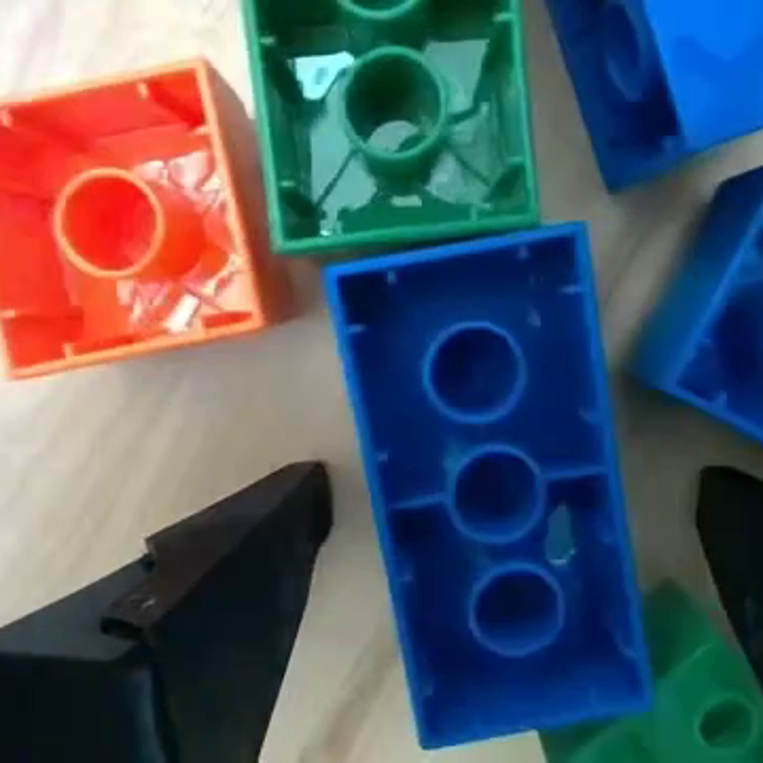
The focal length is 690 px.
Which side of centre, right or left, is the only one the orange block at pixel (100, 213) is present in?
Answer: left
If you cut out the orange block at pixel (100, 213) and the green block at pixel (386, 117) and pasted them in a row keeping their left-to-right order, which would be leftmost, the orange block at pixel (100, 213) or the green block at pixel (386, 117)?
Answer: the orange block
